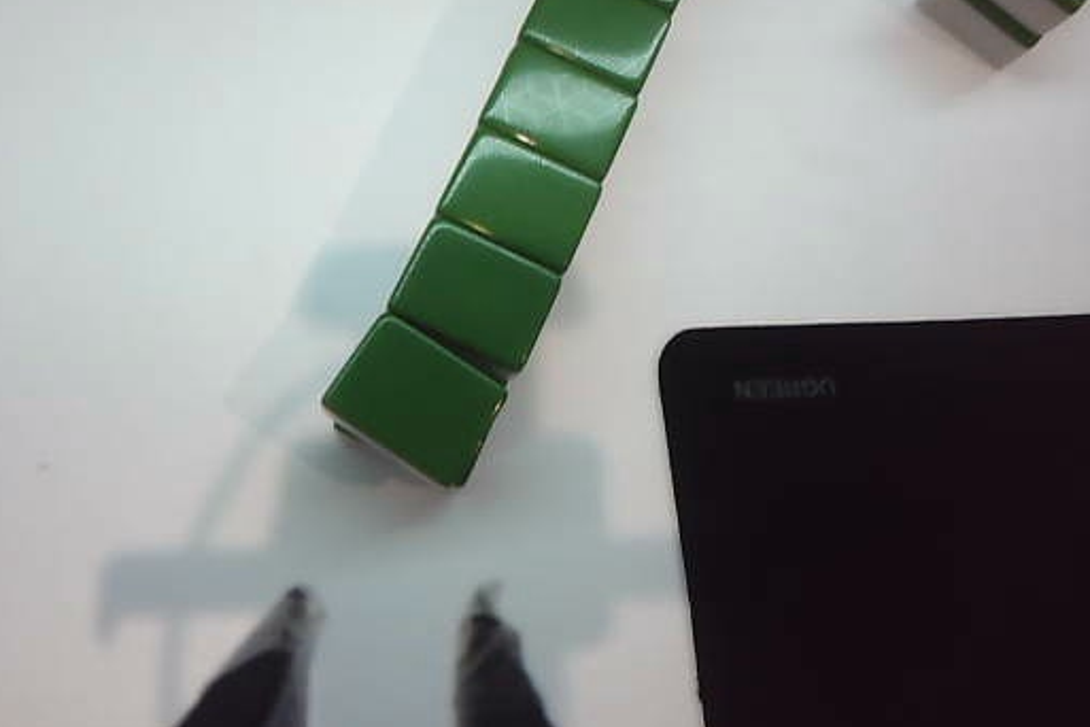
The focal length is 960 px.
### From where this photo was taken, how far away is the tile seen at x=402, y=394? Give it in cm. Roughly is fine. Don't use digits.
twenty-seven centimetres

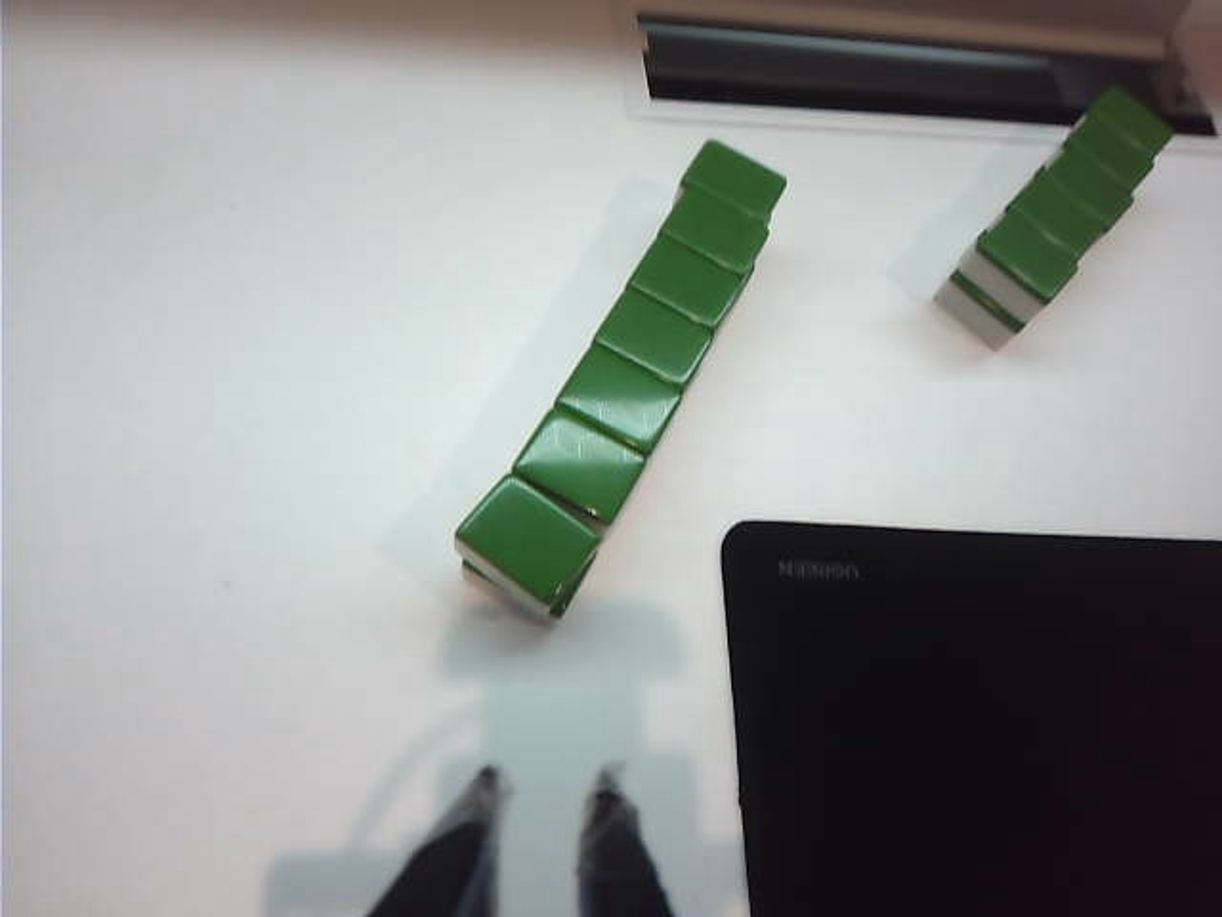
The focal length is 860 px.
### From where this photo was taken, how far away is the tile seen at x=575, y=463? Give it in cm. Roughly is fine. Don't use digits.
thirty-three centimetres

